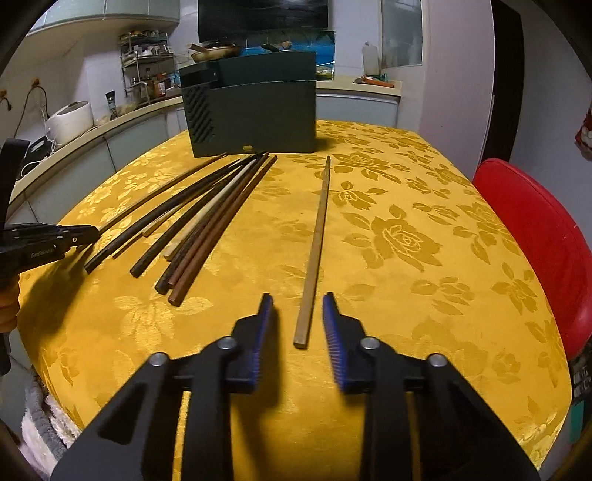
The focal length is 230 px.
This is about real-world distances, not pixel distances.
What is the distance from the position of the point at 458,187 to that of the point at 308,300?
27.8 centimetres

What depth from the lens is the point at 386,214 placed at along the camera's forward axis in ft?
0.66

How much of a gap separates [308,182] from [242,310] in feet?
0.55

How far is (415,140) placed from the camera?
1.386 ft

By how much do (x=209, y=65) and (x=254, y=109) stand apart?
0.11 metres

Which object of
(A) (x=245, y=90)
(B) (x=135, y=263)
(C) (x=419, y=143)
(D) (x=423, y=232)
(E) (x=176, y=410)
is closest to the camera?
(E) (x=176, y=410)

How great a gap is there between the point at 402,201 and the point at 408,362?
0.19m

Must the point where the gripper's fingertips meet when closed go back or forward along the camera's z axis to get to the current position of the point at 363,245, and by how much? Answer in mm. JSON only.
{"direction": "forward", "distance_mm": 40}

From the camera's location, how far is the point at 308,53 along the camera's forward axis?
0.820 ft

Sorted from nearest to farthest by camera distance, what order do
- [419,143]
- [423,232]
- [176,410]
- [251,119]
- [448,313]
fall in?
1. [176,410]
2. [448,313]
3. [423,232]
4. [251,119]
5. [419,143]

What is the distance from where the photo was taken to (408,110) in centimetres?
72.1

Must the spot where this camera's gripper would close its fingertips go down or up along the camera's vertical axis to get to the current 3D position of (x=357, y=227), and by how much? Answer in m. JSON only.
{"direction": "up", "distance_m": 0.051}

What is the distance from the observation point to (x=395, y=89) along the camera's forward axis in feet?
2.52

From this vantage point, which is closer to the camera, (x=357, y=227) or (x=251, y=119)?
(x=357, y=227)

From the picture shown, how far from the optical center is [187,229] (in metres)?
0.18

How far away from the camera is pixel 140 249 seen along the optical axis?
0.17m

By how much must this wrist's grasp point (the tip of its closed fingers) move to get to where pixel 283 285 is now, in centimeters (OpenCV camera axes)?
(-0.9, -1.1, 1.5)

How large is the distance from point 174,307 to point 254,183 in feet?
0.54

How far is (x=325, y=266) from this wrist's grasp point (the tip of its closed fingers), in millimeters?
39

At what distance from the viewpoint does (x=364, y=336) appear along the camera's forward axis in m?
0.09

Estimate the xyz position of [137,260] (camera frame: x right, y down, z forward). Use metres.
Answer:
(-0.135, 0.013, 0.162)

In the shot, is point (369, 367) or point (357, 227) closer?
point (369, 367)

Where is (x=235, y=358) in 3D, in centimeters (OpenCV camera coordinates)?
(-2.1, 4.1, 7.3)

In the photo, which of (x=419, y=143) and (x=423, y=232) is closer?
(x=423, y=232)

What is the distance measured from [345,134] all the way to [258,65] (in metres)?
0.22

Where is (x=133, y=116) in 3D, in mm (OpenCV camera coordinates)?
(-741, -588, 714)

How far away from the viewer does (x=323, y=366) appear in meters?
0.10
